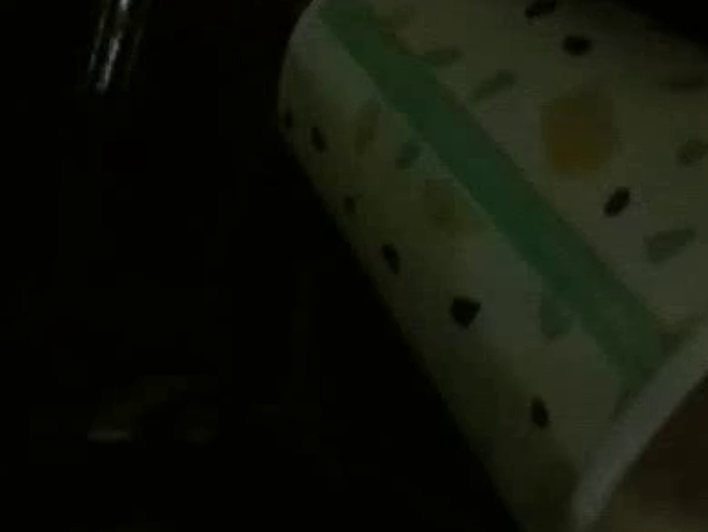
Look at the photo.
> Point (534, 299) vs point (115, 26): is the first one farther from the camera? Answer yes or no.
no
> Point (370, 263) vs point (616, 461): is the first one farther from the camera? Answer yes or no.
yes
> what is distance of point (685, 234) to the camera
(Unit: mm)
Approximately 172 mm.
> So how far away from us is point (654, 68) in this picture? (Unit: mm)
It's about 194 mm away.
